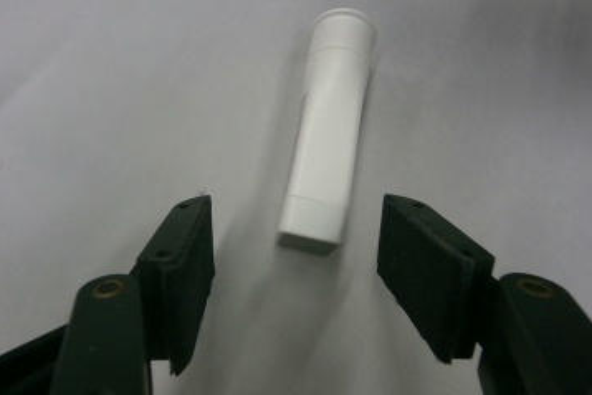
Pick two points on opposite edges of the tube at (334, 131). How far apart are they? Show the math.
True size ≈ 2.0 cm
Edge pixels: (300, 126), (357, 135)
Size in the image = √((357 − 300)² + (135 − 126)²) = 58 px
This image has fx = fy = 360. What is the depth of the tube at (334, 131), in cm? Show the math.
Distance = focal length × true size ÷ size in the image = 360 × 2.0 ÷ 58 = 12.4 cm
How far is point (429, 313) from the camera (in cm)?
7.7
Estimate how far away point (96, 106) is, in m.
0.14
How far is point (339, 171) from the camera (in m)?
0.12
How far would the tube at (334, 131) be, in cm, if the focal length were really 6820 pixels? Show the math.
Distance = focal length × true size ÷ size in the image = 6820 × 2.0 ÷ 58 = 235.2 cm
